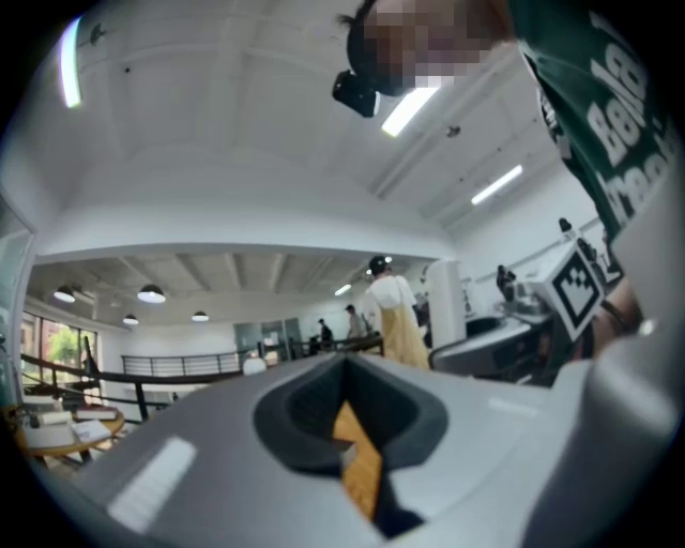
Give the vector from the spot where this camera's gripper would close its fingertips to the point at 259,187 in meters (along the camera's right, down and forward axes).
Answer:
(-1.068, -1.137, 1.639)

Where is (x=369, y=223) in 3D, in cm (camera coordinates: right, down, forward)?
(41.2, -82.1, 251.2)

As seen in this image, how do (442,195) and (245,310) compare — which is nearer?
(442,195)

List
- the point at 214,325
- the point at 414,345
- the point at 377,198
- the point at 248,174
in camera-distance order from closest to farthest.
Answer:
the point at 414,345, the point at 248,174, the point at 377,198, the point at 214,325

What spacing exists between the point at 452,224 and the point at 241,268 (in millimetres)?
6712

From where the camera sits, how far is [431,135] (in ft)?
6.362

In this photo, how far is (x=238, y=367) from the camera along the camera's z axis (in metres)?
4.604

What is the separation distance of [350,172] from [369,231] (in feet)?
4.053

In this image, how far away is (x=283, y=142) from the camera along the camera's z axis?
6.296ft

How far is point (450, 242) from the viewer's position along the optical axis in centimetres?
417.9

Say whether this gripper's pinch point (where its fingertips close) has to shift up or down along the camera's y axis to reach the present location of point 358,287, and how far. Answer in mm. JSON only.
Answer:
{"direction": "down", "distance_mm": 485}

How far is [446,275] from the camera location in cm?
14.9

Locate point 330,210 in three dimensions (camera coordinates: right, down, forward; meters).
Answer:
(-0.197, -0.903, 2.186)

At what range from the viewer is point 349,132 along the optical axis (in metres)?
1.952

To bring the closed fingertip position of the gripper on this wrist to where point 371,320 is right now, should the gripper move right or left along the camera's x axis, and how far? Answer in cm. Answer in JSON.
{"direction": "right", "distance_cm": 22.7}

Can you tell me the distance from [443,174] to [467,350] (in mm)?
3948

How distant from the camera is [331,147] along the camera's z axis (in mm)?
2140

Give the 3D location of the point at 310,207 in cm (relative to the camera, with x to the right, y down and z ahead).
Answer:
(-44.1, -89.2, 203.2)

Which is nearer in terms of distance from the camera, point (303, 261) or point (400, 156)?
point (400, 156)

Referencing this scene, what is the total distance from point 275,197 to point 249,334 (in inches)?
206.91

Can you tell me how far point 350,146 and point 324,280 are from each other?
4.905 metres

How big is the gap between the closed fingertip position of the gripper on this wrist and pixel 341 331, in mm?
6978

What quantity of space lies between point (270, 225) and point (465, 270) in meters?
5.021

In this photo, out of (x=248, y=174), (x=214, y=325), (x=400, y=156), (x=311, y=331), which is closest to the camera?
(x=248, y=174)

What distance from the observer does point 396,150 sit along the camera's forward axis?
2312 millimetres

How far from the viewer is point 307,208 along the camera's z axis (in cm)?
199.6
